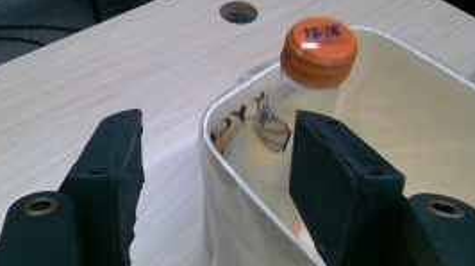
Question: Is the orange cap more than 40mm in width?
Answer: no

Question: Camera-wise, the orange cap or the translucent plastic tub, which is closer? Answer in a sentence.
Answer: In this photo, of the orange cap and the translucent plastic tub, the one closer to the camera is the orange cap.

